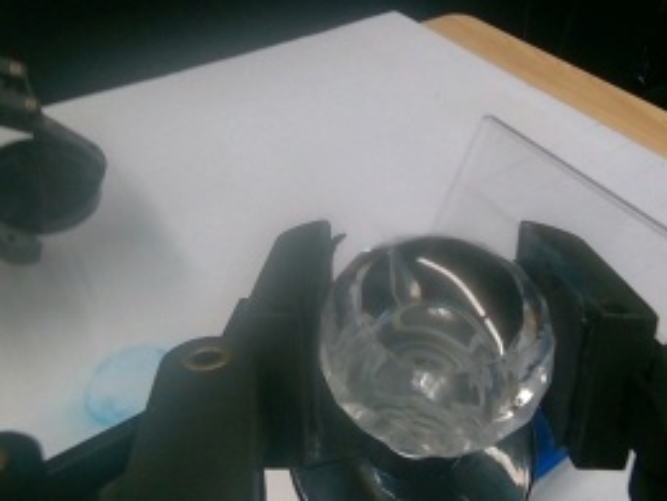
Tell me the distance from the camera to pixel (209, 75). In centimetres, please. 51.2
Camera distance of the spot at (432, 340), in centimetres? 8.3
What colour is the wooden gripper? It's black, and doesn't look wooden.
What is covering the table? A white sheet, probably paper.
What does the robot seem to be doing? Gripping a clear, faceted round object.
